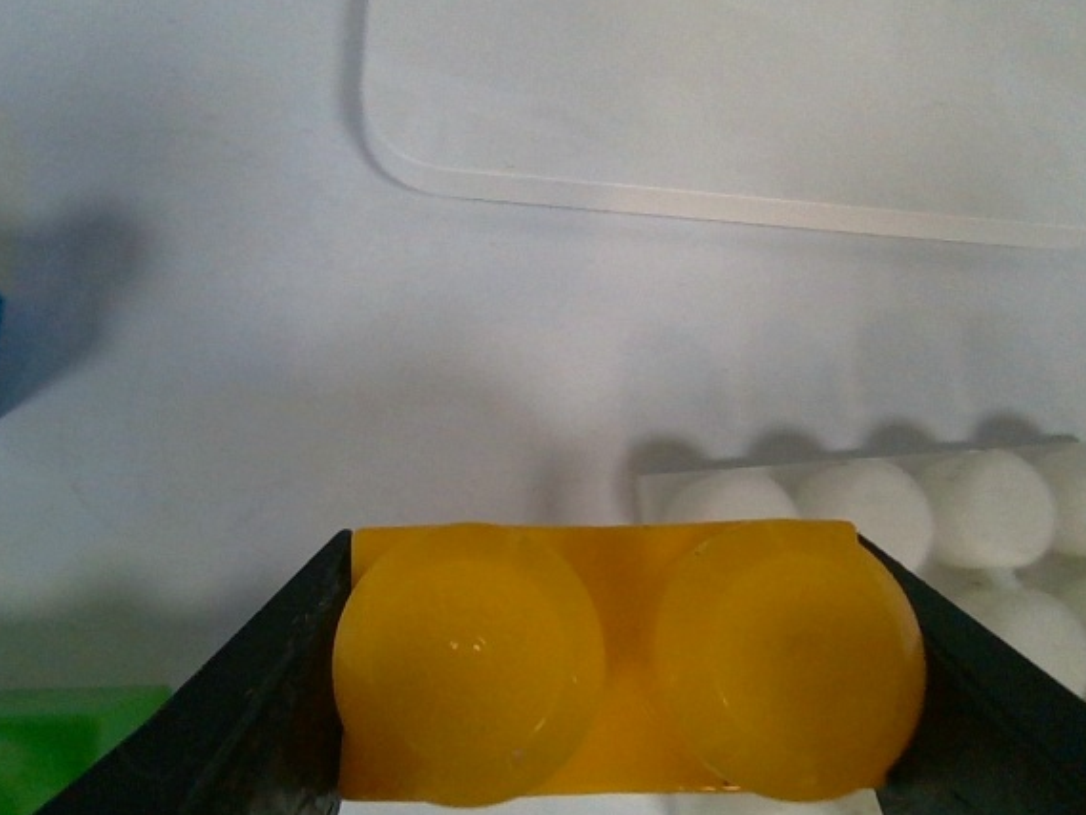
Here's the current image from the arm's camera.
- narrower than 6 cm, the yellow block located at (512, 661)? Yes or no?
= yes
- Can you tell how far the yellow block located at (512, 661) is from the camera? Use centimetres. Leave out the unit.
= 7.3
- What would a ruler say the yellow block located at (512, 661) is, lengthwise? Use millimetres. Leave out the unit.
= 58
